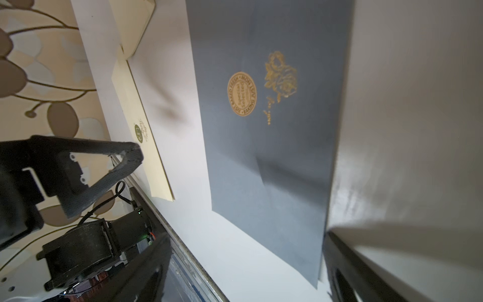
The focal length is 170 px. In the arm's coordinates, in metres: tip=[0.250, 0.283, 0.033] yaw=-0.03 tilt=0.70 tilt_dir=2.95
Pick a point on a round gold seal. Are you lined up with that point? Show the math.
Round gold seal: at (242, 88)
Where the gripper would land if lowered straight down: (276, 212)
Error right in the picture: about -0.031 m
Error up in the picture: about 0.076 m
Picture right, in the arm's axes = (cos(yaw), sin(yaw)) = (cos(-0.03), sin(-0.03)) = (1.000, -0.030)
Picture up, in the arm's axes = (-sin(yaw), cos(yaw)) = (0.030, 1.000)
Move = error right * picture right + error up * picture up = -0.031 * (1.000, -0.030) + 0.076 * (0.030, 1.000) = (-0.029, 0.077) m
New position = tip + move = (0.250, 0.283) + (-0.029, 0.077) = (0.221, 0.360) m
Length of the move = sqrt((-0.029)^2 + 0.077^2) = 0.082 m
Lined up (within 0.02 m)? 0.082 >= 0.02, so no
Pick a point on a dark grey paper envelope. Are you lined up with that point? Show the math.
Dark grey paper envelope: at (277, 40)
Where the gripper would land if lowered straight down: (276, 212)
Error right in the picture: about -0.006 m
Error up in the picture: about 0.099 m
Picture right, in the arm's axes = (cos(yaw), sin(yaw)) = (cos(-0.03), sin(-0.03)) = (1.000, -0.030)
Picture up, in the arm's axes = (-sin(yaw), cos(yaw)) = (0.030, 1.000)
Move = error right * picture right + error up * picture up = -0.006 * (1.000, -0.030) + 0.099 * (0.030, 1.000) = (-0.003, 0.099) m
New position = tip + move = (0.250, 0.283) + (-0.003, 0.099) = (0.247, 0.382) m
Length of the move = sqrt((-0.003)^2 + 0.099^2) = 0.099 m
Lined up (within 0.02 m)? 0.099 >= 0.02, so no
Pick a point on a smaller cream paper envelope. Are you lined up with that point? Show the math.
Smaller cream paper envelope: at (123, 81)
Where the gripper would land if lowered straight down: (276, 212)
Error right in the picture: about -0.296 m
Error up in the picture: about 0.079 m
Picture right, in the arm's axes = (cos(yaw), sin(yaw)) = (cos(-0.03), sin(-0.03)) = (1.000, -0.030)
Picture up, in the arm's axes = (-sin(yaw), cos(yaw)) = (0.030, 1.000)
Move = error right * picture right + error up * picture up = -0.296 * (1.000, -0.030) + 0.079 * (0.030, 1.000) = (-0.294, 0.088) m
New position = tip + move = (0.250, 0.283) + (-0.294, 0.088) = (-0.044, 0.371) m
Length of the move = sqrt((-0.294)^2 + 0.088^2) = 0.307 m
Lined up (within 0.02 m)? 0.307 >= 0.02, so no
